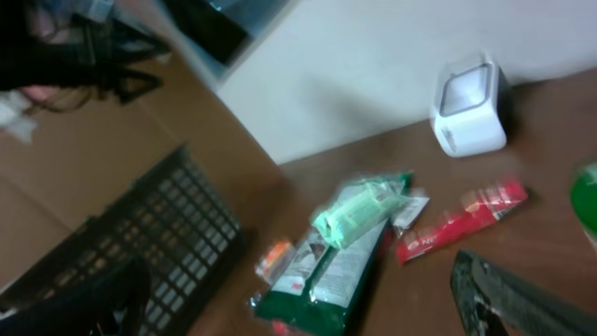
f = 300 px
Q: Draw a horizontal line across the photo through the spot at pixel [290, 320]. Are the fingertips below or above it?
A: above
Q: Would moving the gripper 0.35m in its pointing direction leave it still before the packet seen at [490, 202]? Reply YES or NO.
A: NO
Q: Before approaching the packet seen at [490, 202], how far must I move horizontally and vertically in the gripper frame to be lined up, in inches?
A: 8.5in to the right, 4.1in down
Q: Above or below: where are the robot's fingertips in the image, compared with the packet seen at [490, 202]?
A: below
